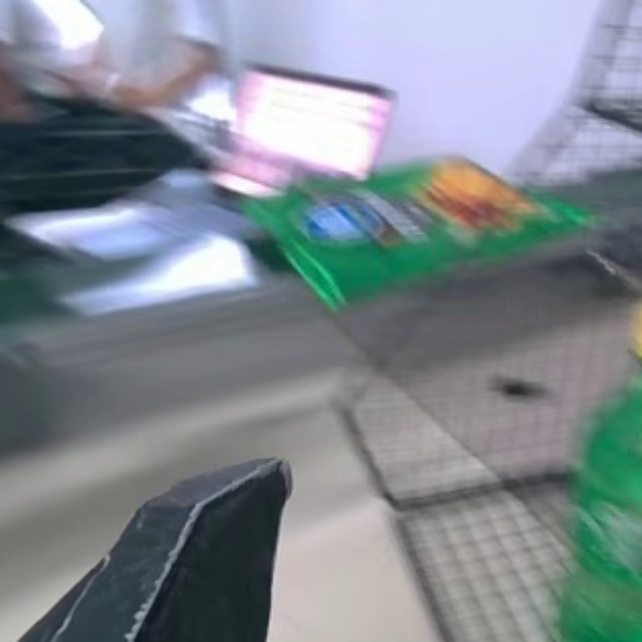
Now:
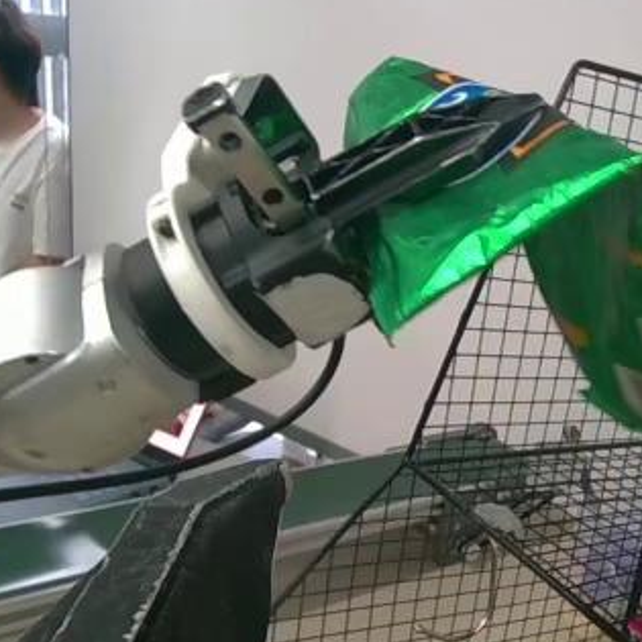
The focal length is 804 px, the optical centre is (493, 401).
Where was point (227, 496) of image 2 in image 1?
on the gripper
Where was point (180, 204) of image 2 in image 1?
out of view
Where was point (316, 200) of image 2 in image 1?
out of view
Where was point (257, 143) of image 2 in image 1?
out of view
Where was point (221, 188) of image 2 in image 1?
out of view
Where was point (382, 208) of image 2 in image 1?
out of view
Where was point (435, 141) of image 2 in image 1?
out of view
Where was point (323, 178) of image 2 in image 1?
out of view
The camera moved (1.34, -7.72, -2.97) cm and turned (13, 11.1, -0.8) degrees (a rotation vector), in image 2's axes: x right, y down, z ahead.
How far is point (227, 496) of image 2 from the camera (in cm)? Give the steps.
Match in image 1: it moves with the camera, so can't triangulate
Depth by eye ≈ 8.3 cm
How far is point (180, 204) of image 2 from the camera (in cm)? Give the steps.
Match in image 1: out of view, so can't triangulate
Depth by eye ≈ 21.7 cm
